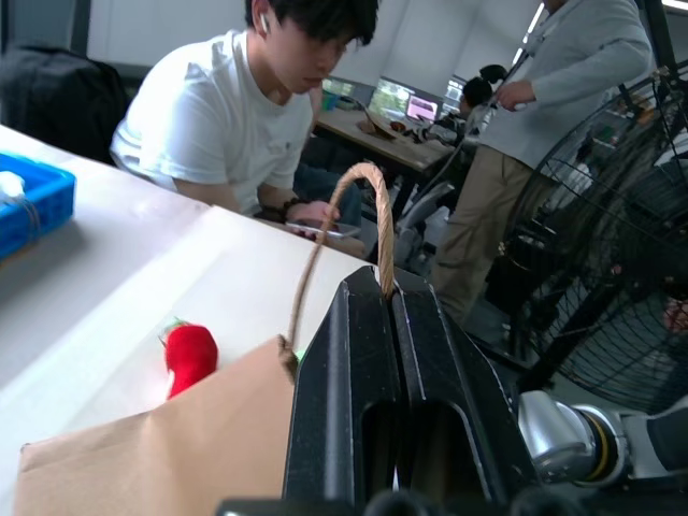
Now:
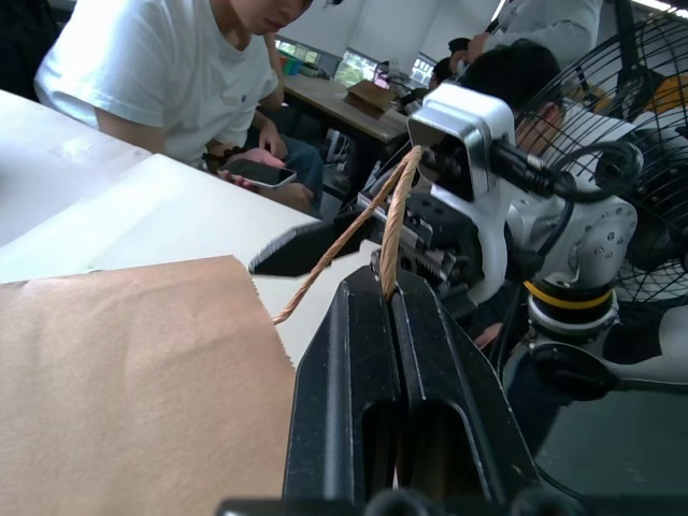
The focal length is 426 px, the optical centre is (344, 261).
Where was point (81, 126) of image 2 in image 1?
[150, 185]
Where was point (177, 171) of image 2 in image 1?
[232, 220]
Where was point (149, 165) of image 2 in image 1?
[209, 217]
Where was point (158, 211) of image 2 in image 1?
[219, 260]
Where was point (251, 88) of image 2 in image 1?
[294, 135]
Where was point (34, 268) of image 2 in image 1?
[127, 318]
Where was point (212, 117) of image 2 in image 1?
[259, 165]
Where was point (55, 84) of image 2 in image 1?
[127, 147]
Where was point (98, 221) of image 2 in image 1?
[171, 274]
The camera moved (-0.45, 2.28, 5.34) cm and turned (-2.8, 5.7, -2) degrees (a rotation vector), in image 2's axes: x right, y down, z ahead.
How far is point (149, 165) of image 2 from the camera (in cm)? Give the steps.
Same point in image 1: (209, 217)
Lens distortion: small
With the camera's turn undone = (209, 217) rotated by (2.8, -5.7, 2) degrees = (162, 188)
Shift in y = 188 - 165 = 23 px
Pixels from centre = 188 - 261 = -73 px
Depth = (focal length * move down - pixels from centre * move ahead) / shift = (426 * 2.28 - (-73) * 5.34) / 23 = (971.28 - (-389.82)) / 23 = 1361.1 / 23 = 59.2 cm
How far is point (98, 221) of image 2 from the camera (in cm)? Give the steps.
Same point in image 1: (171, 274)
Lens distortion: small
With the camera's turn undone = (171, 274) rotated by (2.8, -5.7, 2) degrees = (119, 246)
Shift in y = 246 - 221 = 25 px
Pixels from centre = 246 - 261 = -15 px
Depth = (focal length * move down - pixels from centre * move ahead) / shift = (426 * 2.28 - (-15) * 5.34) / 25 = (971.28 - (-80.1)) / 25 = 1051.38 / 25 = 42.1 cm
